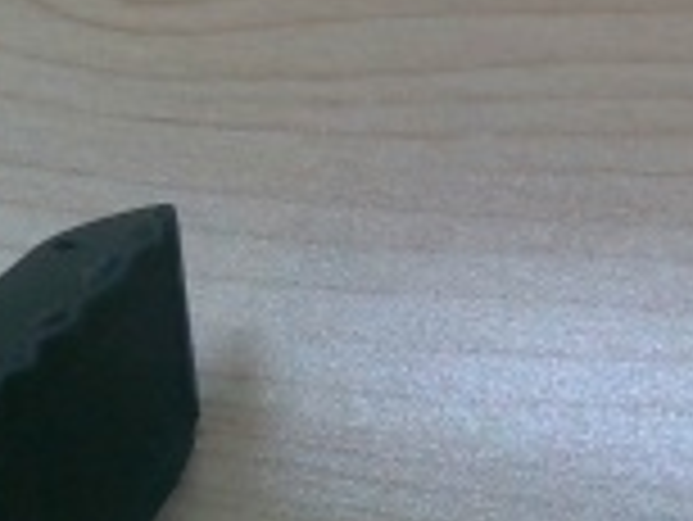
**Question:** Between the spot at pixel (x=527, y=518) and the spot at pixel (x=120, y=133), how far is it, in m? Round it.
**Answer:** 0.07m or so.

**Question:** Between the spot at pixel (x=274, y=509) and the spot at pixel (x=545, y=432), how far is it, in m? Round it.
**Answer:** 0.03m or so.

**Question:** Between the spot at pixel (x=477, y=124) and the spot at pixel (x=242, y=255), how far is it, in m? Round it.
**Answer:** 0.03m or so.

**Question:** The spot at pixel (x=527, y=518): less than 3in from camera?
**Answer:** No.

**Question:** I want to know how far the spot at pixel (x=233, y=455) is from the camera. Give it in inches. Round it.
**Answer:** It's about 4in away.

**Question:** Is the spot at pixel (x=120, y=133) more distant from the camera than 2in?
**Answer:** Yes.

